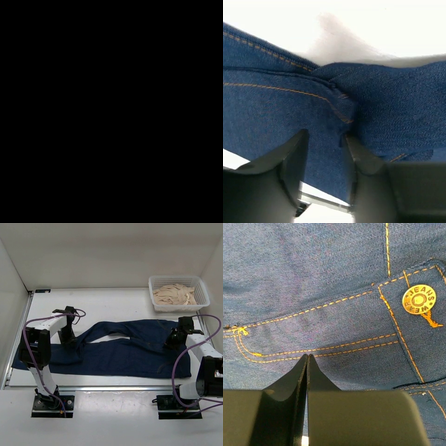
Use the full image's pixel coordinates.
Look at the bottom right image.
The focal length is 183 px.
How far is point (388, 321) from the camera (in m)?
0.13
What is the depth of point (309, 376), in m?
0.10
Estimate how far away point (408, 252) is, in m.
0.11
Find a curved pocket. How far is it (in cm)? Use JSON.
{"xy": [320, 334], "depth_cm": 15.6}
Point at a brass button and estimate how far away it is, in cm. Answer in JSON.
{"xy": [419, 300], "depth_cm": 12.0}
